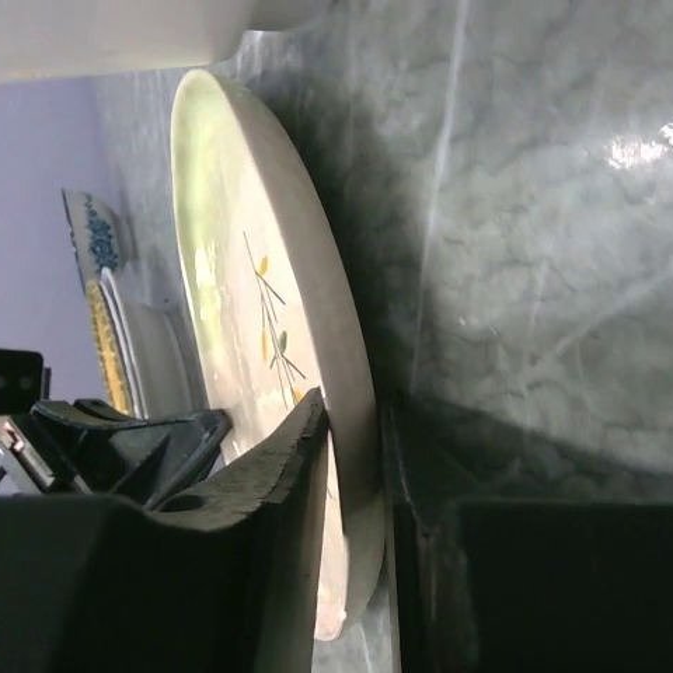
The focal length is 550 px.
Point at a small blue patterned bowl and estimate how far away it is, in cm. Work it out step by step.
Pixel: (93, 220)
Edges: (71, 239), (116, 229)
Span in the image = sqrt((116 - 71)^2 + (239 - 229)^2) = 46 px
Physical span: about 4.4 cm
Depth = focal length * physical span / span in the image = 550 * 4.4 / 46 = 52.6 cm
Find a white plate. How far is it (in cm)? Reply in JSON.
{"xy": [268, 293], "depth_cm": 21.6}
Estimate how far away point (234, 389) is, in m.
0.291
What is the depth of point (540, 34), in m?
0.087
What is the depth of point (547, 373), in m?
0.101
